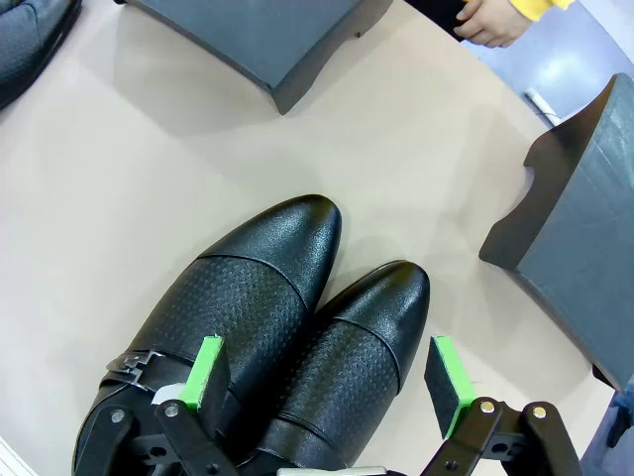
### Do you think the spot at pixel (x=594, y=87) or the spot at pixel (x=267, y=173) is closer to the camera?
spot at pixel (x=267, y=173)

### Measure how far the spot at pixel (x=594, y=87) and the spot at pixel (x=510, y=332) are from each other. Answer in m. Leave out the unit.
2.098

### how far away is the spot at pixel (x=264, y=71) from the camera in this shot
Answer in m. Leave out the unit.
0.215

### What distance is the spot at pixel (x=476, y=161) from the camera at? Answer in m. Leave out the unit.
0.300

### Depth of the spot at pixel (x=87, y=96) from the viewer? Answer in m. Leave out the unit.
0.253

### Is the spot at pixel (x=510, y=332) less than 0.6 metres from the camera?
Yes.

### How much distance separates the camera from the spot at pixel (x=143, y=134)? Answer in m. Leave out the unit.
0.257

